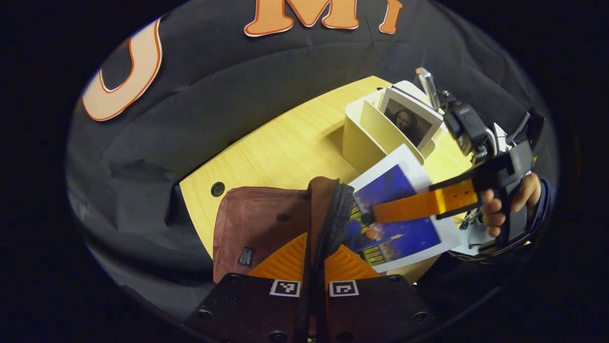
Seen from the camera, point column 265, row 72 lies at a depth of 0.362 m.
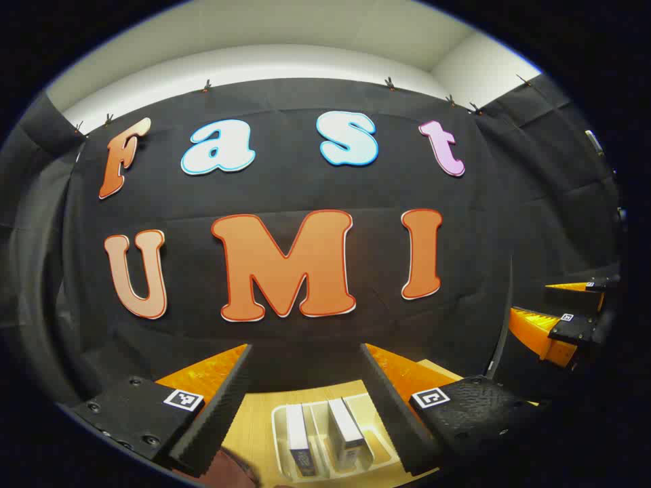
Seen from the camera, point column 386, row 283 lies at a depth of 0.605 m.
